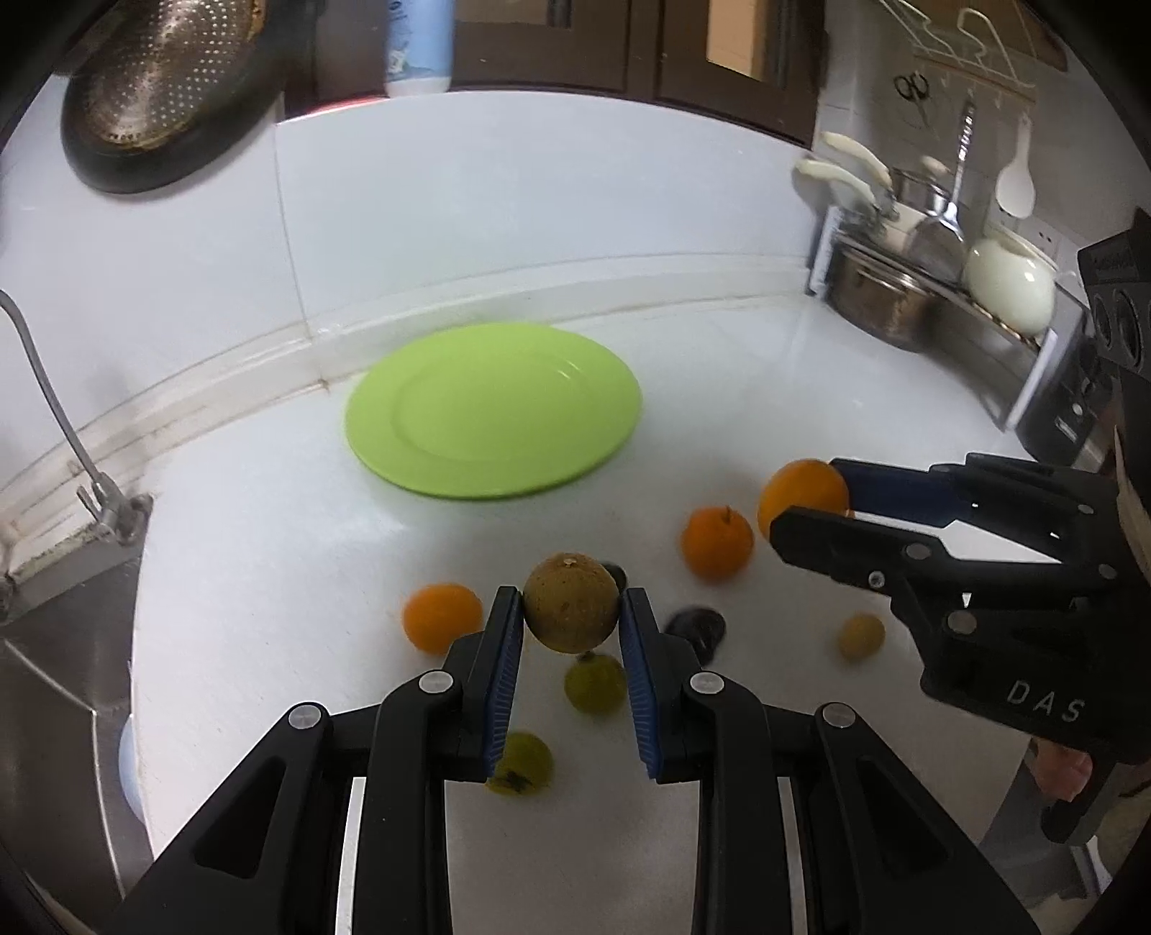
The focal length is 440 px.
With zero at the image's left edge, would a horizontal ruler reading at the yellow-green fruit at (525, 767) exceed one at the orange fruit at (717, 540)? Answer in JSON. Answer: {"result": "no"}
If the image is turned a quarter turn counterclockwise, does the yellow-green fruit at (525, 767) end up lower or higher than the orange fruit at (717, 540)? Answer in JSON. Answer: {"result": "lower"}
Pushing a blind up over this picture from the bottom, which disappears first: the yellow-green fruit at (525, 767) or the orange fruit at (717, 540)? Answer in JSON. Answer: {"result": "the yellow-green fruit"}
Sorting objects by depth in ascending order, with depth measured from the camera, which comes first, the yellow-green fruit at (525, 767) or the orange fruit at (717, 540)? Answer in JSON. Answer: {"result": "the yellow-green fruit"}
